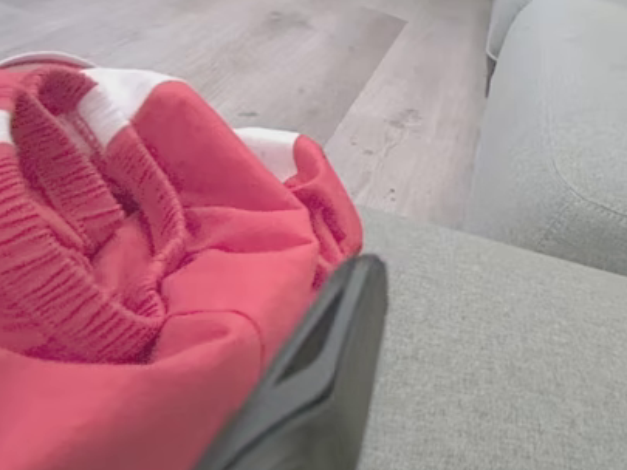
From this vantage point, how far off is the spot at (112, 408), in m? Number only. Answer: 0.185
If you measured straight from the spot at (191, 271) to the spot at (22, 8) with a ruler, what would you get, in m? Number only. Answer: 1.569
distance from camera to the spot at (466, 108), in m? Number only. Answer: 1.756
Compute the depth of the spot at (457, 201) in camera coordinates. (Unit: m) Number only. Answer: 1.329
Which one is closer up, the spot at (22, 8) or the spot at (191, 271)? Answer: spot at (191, 271)
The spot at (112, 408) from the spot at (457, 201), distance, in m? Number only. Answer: 1.185
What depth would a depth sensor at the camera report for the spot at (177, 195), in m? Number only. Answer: 0.313
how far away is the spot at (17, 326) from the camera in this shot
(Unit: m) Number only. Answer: 0.216
